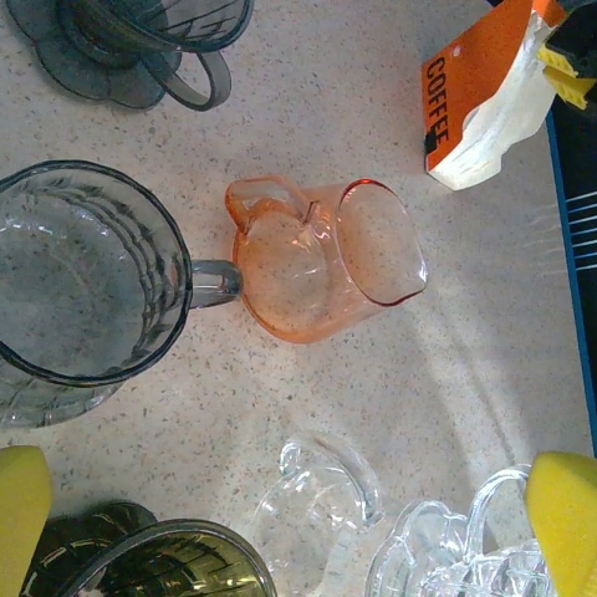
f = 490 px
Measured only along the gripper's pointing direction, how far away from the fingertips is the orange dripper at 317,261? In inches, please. Approximately 7.1 inches.
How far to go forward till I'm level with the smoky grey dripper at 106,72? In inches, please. About 9.0 inches, forward only.
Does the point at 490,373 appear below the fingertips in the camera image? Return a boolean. False.
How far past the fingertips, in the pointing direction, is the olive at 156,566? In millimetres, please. 66 millimetres along the approach axis.
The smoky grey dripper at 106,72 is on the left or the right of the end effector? left
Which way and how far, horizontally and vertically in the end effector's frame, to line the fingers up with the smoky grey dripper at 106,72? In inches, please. The in-plane displacement from the gripper axis to the smoky grey dripper at 106,72 amounts to 4.1 inches to the left and 2.5 inches up.
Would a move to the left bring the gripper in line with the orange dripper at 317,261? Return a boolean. false
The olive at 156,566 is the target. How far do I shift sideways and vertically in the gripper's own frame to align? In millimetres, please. To line the gripper up with the olive at 156,566 in its own frame, it should move 57 millimetres to the left and 128 millimetres down.
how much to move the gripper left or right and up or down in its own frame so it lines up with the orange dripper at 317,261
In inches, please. To line the gripper up with the orange dripper at 317,261 in its own frame, it should move 0.6 inches to the right and 1.2 inches down.
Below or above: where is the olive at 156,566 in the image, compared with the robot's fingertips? The olive at 156,566 appears below the robot's fingertips in the image.
